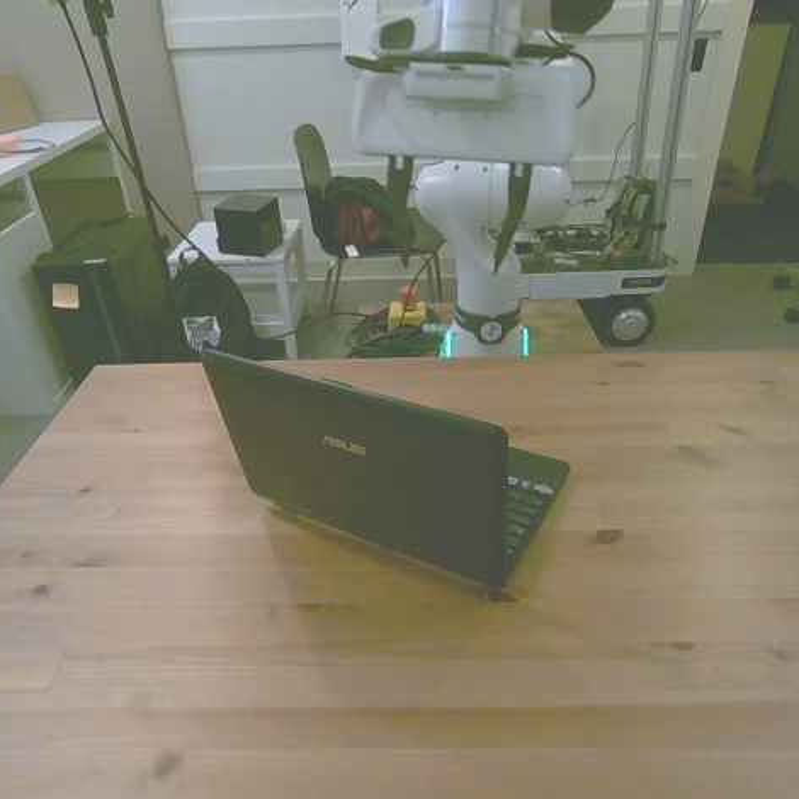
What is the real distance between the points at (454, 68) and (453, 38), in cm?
2.7
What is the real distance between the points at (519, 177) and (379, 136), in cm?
12.8
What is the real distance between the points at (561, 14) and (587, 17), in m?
0.023
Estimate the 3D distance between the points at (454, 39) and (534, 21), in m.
0.140
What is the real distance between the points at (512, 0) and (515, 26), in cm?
1.8
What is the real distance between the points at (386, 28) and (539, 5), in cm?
15.6
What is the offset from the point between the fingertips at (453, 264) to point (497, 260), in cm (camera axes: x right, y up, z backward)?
3.8, -0.1, 2.1
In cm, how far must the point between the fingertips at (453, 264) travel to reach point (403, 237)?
5.3
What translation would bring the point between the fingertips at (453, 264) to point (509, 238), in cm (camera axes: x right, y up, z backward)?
4.8, 1.7, 2.9
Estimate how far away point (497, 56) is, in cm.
53.7
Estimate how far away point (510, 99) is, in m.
0.556
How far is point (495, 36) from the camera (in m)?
0.525
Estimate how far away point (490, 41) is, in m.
0.526
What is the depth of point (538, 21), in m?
0.618
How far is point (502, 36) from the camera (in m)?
0.527
